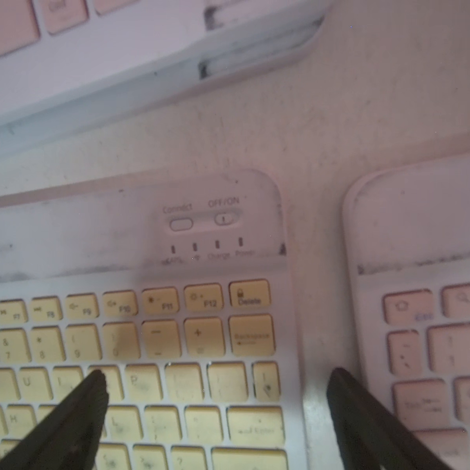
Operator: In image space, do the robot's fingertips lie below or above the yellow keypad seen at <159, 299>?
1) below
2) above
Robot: 1) below
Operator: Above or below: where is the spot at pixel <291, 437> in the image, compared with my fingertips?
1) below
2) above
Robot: 1) below
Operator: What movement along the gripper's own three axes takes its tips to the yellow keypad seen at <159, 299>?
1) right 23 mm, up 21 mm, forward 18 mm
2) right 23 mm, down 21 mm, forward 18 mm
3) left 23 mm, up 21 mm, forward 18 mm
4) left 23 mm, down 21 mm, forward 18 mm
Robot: 3) left 23 mm, up 21 mm, forward 18 mm
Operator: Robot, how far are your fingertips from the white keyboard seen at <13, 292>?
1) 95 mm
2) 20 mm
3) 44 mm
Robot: 1) 95 mm
